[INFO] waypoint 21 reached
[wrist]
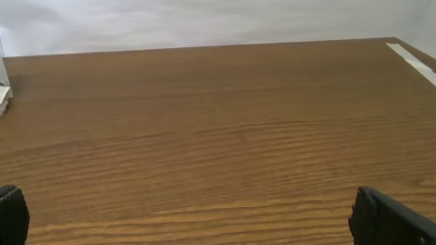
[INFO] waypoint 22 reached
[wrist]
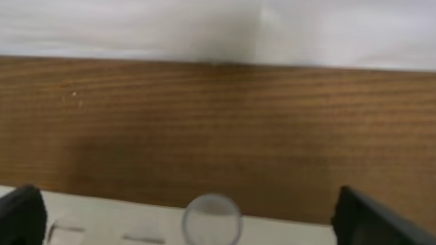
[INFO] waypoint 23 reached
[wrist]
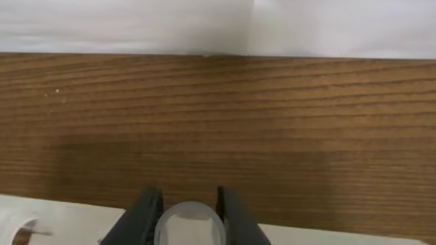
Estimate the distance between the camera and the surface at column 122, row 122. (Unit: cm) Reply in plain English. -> It's about 24 cm away.
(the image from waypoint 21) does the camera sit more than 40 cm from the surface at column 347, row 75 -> Yes
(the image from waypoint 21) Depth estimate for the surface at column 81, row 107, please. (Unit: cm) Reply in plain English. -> About 45 cm.
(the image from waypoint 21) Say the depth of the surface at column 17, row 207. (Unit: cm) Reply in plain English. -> Around 9 cm.
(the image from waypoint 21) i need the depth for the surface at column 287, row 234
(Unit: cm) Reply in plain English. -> Around 31 cm.
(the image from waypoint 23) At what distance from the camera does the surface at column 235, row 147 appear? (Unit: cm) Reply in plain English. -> The depth is 23 cm.
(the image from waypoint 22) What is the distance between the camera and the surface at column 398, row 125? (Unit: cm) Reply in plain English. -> 26 cm or so.
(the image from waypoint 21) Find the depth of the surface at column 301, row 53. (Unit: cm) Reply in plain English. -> Approximately 64 cm.
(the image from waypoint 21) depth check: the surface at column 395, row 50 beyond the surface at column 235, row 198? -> Yes
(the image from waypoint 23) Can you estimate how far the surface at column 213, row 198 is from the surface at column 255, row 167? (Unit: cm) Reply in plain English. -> I get 3 cm.
